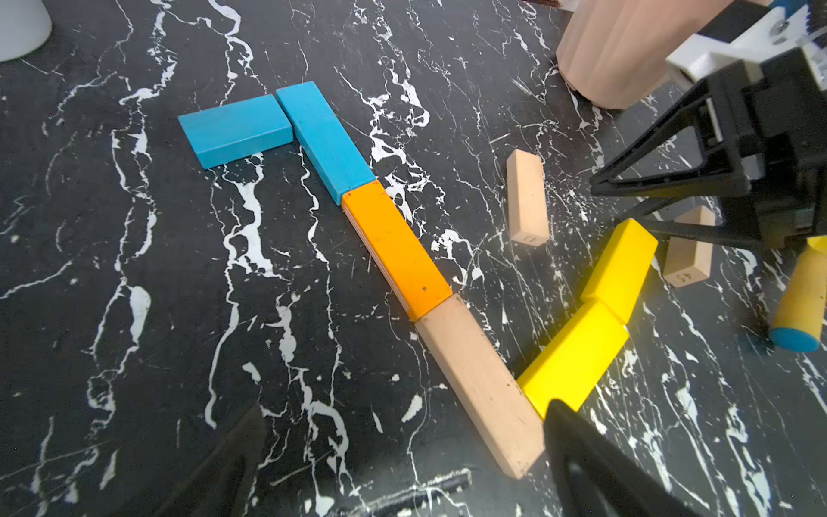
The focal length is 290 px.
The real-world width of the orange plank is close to 1.2 inches.
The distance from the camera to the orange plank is 7.0 inches.
